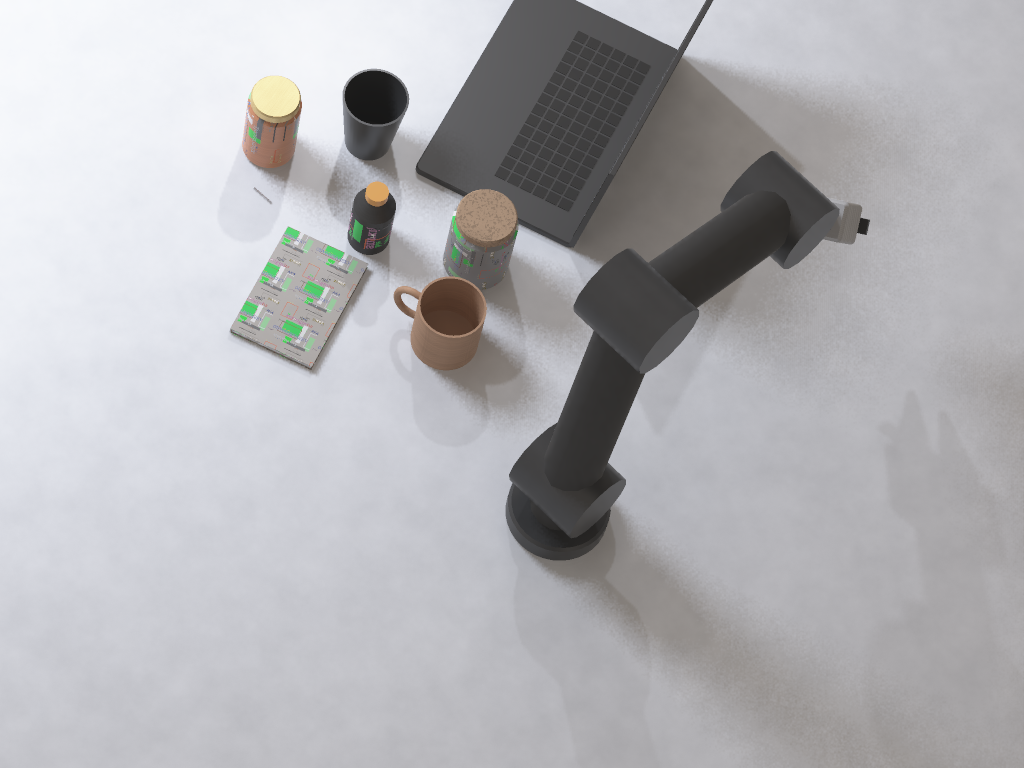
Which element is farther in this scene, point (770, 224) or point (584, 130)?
point (584, 130)

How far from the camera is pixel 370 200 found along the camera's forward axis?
17.759ft

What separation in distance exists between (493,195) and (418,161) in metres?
0.187

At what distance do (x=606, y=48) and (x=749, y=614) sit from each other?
0.849m

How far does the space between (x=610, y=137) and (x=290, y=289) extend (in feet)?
1.646

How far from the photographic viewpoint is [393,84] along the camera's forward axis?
5.520m

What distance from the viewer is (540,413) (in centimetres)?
543.8

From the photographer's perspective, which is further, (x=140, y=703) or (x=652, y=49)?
(x=652, y=49)

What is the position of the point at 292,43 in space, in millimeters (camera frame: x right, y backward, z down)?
(-298, -5644, -463)

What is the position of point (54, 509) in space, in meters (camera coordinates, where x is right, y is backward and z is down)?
(-0.582, -5.288, 0.160)

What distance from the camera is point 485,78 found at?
5644 mm

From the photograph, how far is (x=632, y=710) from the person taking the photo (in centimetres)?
526.4

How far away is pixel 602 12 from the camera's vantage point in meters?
5.729

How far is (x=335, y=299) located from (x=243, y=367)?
15.6 centimetres

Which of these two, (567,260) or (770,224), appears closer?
(770,224)

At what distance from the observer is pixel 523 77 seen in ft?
18.543

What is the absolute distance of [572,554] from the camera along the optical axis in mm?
5330
